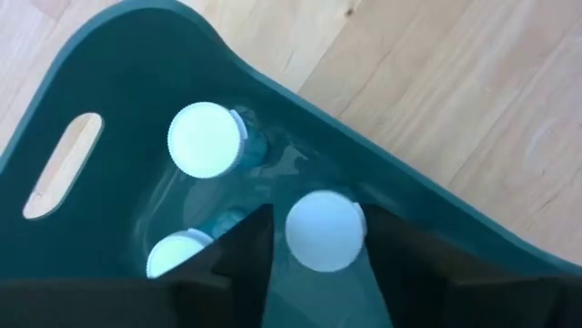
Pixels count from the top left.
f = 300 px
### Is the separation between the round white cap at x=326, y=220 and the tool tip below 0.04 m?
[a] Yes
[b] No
[a] Yes

